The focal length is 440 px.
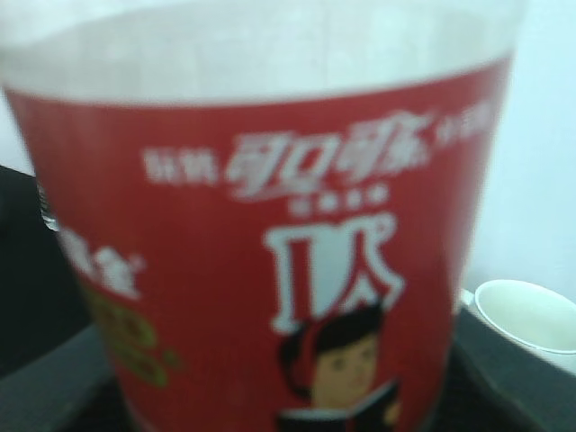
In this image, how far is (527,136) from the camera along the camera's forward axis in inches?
18.49

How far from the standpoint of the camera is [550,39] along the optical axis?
16.95 inches

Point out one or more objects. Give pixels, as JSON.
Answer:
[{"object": "cola bottle", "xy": [271, 253]}]

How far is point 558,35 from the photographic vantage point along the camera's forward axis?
1.404ft
